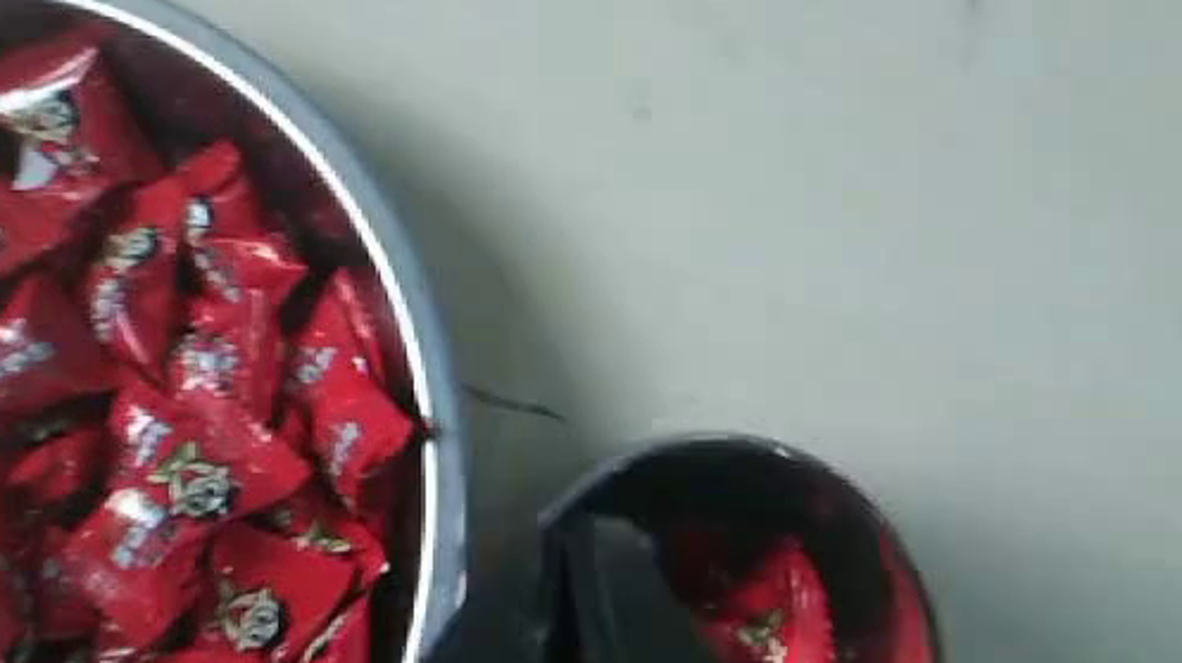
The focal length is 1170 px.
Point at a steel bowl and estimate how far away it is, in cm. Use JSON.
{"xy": [198, 86], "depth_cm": 24.2}
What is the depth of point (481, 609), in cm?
9.5
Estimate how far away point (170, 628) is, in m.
0.227
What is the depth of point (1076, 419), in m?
0.254
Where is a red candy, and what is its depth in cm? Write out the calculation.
Location: (48, 93)
Edge pixels: (24, 50), (98, 199)
Size in the image = √((98 − 24)² + (199 − 50)²) = 166 px
Real size ≈ 3.4 cm
Distance = focal length × real size ÷ size in the image = 1170 × 3.4 ÷ 166 = 24.0 cm
